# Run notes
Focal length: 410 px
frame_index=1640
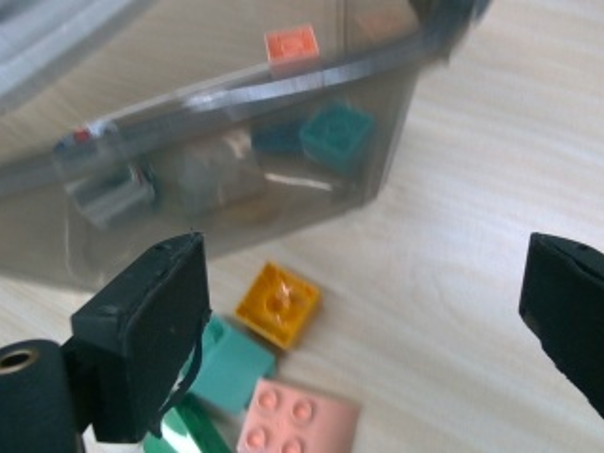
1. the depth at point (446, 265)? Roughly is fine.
0.22 m
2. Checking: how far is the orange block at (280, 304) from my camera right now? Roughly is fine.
0.21 m
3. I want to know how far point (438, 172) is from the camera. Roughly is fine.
0.24 m
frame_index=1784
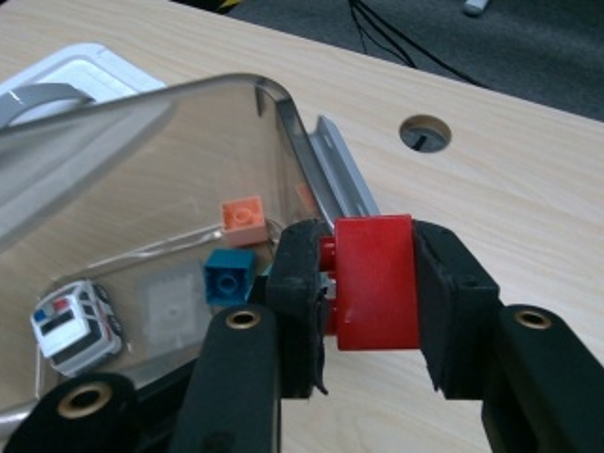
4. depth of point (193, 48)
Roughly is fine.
0.47 m
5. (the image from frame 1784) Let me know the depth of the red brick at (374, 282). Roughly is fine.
0.10 m
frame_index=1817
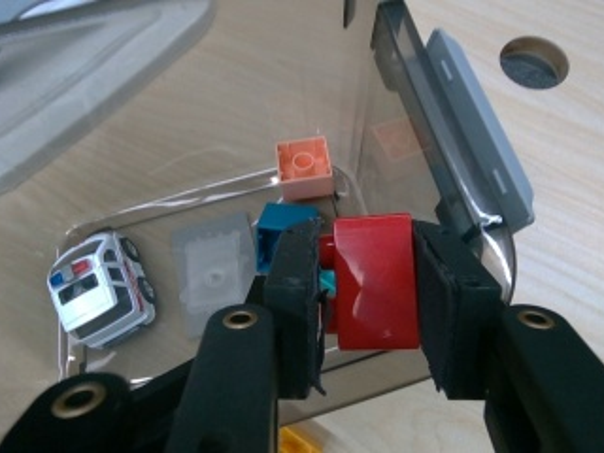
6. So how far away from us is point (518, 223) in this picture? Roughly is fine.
0.14 m
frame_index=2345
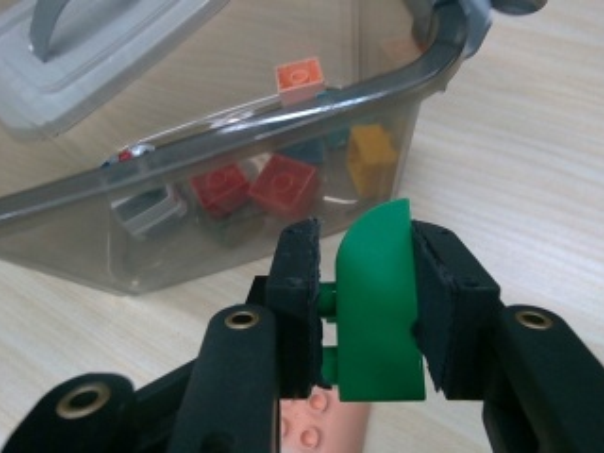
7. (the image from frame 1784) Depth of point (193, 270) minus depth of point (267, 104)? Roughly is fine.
0.08 m
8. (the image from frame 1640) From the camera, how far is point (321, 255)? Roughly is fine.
0.23 m
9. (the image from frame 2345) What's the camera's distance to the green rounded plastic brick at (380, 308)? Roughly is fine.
0.09 m
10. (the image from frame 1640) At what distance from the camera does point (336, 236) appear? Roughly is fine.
0.23 m
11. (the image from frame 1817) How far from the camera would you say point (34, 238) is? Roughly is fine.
0.28 m
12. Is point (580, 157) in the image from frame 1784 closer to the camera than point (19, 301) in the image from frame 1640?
no
